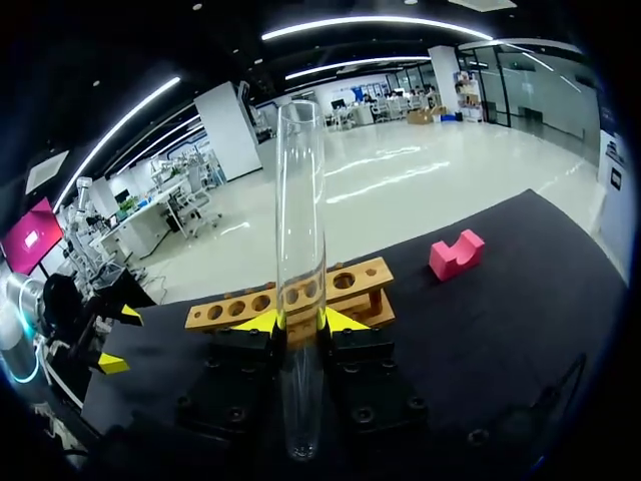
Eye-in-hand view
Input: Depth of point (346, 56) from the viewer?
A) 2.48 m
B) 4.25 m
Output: B
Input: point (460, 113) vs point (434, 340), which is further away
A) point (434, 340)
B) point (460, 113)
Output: B
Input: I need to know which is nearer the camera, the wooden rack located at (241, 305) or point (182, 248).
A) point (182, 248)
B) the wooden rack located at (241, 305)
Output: B
